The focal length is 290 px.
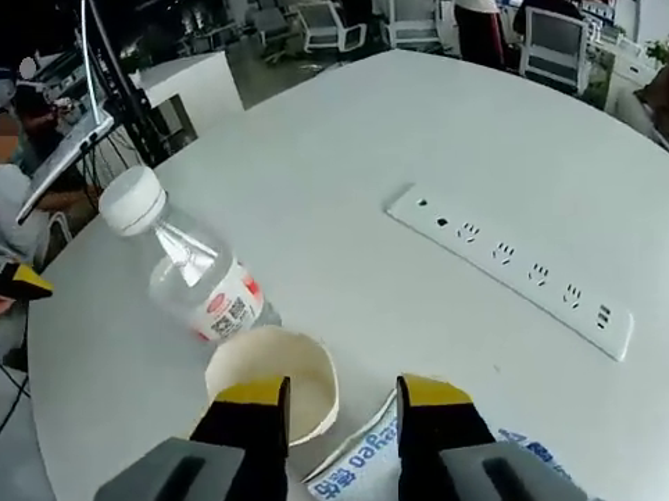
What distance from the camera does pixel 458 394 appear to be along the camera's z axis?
9.2 cm

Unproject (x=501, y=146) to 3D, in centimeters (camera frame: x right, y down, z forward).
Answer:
(24.5, -15.2, 35.9)

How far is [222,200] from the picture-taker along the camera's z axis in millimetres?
379

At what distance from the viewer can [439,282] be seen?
0.248 meters

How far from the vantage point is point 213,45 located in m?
3.845

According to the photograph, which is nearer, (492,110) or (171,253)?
(171,253)

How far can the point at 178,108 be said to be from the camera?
1.570 metres

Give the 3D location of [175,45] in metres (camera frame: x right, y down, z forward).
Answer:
(-2.722, -3.473, 3.511)

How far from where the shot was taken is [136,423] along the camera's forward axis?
0.197 m

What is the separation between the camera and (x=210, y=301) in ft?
0.469

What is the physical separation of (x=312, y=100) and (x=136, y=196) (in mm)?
531

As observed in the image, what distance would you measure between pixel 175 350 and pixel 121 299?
0.132 m

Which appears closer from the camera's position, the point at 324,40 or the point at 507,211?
the point at 507,211

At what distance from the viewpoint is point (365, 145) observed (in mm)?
403

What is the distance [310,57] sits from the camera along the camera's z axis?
11.326ft

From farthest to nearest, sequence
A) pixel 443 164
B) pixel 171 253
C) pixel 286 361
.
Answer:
pixel 443 164 > pixel 286 361 > pixel 171 253

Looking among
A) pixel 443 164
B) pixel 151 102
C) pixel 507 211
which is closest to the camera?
pixel 507 211

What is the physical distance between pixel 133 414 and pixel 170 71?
2.198m

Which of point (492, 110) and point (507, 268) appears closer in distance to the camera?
point (507, 268)

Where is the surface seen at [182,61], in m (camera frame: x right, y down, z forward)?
(-1.216, -1.492, 1.738)

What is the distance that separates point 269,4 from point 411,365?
5456 millimetres

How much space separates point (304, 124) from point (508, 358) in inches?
18.26
